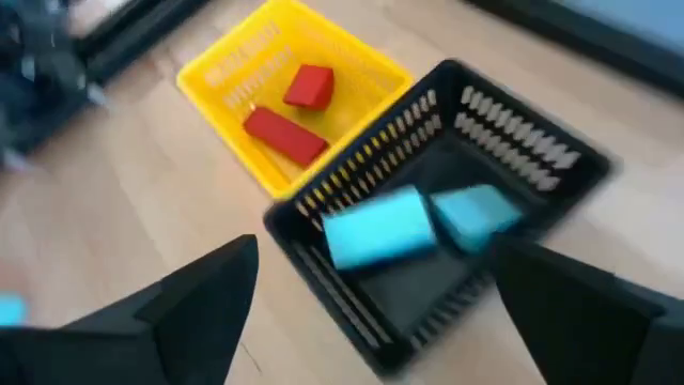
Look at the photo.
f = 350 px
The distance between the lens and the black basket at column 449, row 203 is 202 mm.
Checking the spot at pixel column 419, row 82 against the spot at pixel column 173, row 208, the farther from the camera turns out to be the spot at pixel column 173, row 208.
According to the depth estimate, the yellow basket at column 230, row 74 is 280 mm from the camera.
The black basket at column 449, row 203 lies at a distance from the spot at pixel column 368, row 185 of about 53 mm.
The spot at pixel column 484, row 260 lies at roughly 197 mm from the camera.
